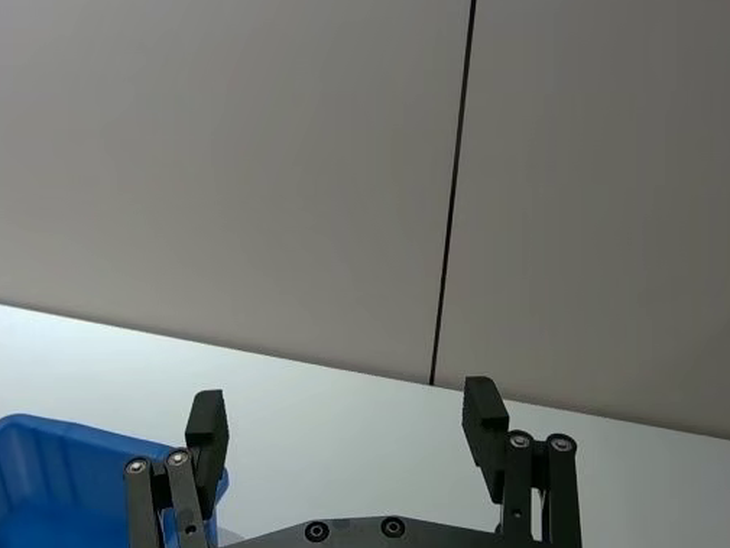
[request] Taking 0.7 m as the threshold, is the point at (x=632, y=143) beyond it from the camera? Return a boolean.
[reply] False
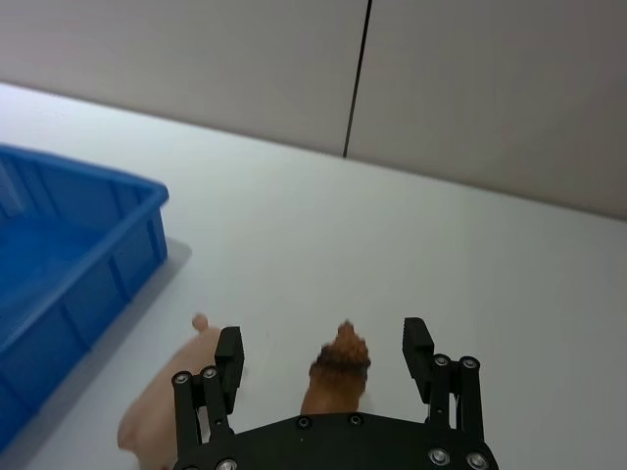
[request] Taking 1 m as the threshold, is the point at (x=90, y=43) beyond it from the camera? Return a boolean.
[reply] False
